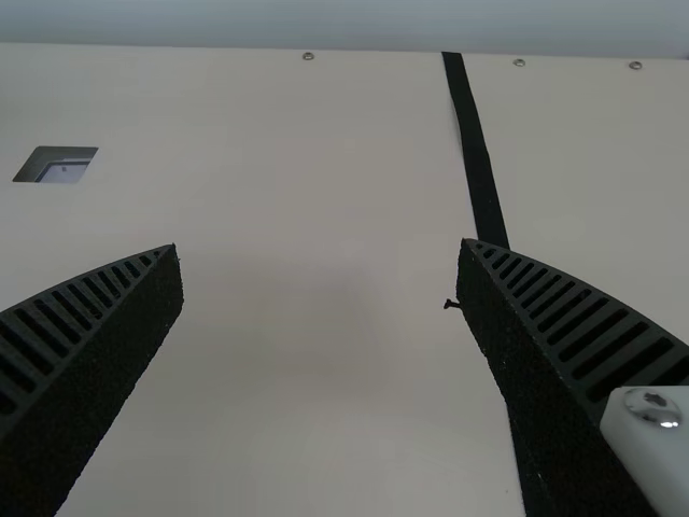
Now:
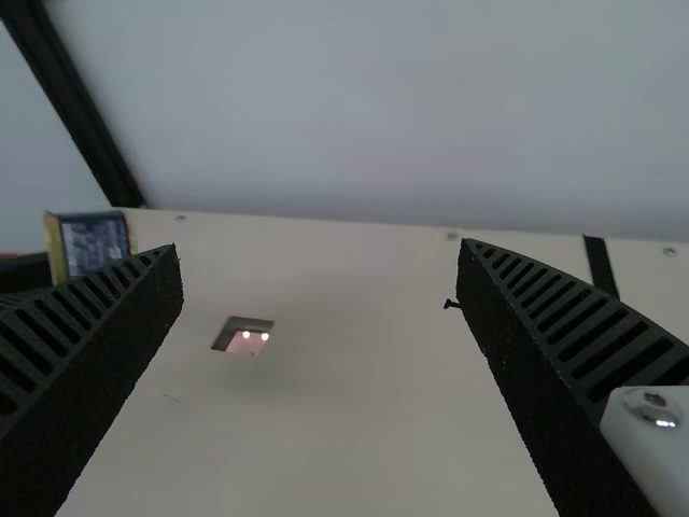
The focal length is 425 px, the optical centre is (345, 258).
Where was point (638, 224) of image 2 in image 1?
[493, 43]
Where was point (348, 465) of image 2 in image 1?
[192, 272]
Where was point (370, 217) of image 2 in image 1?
[219, 49]
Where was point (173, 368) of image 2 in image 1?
out of view
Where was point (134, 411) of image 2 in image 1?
out of view
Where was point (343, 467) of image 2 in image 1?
[187, 275]
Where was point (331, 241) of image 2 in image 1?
[169, 69]
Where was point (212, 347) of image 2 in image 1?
[15, 179]
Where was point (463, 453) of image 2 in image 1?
[319, 244]
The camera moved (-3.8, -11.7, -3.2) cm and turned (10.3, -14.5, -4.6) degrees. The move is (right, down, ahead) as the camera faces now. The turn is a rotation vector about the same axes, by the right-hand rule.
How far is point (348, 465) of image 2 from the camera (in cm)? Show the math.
Same point in image 1: (192, 272)
Lens distortion: small
Without the rotation = (192, 272) rotated by (-10.3, 14.5, 4.6) degrees = (300, 339)
Shift in y = 339 - 465 = -126 px
Pixels from centre = 339 - 258 = 81 px
Depth = (focal length · move down - pixels from centre · move ahead) / shift = (425 · (-11.7) - 81 · (-3.2)) / (-126) = (-4972.5 - (-259.2)) / (-126) = -4713.3 / (-126) = 37.4 cm
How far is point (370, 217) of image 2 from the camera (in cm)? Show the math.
Same point in image 1: (219, 49)
Lens distortion: small
Without the rotation = (219, 49) rotated by (-10.3, 14.5, 4.6) degrees = (347, 138)
Shift in y = 138 - 217 = -79 px
Pixels from centre = 138 - 258 = -120 px
Depth = (focal length · move down - pixels from centre · move ahead) / shift = (425 · (-11.7) - (-120) · (-3.2)) / (-79) = (-4972.5 - 384) / (-79) = -5356.5 / (-79) = 67.8 cm
